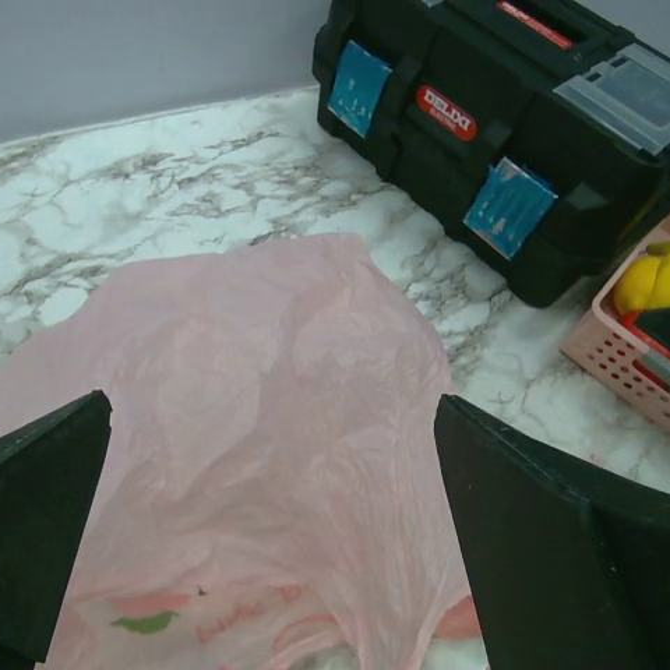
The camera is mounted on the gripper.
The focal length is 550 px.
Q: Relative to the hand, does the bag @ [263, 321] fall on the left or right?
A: Left
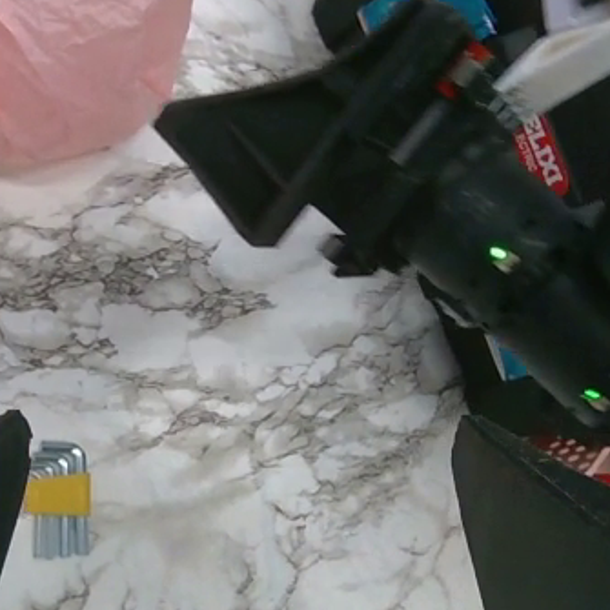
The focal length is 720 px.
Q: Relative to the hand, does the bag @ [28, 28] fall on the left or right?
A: Left
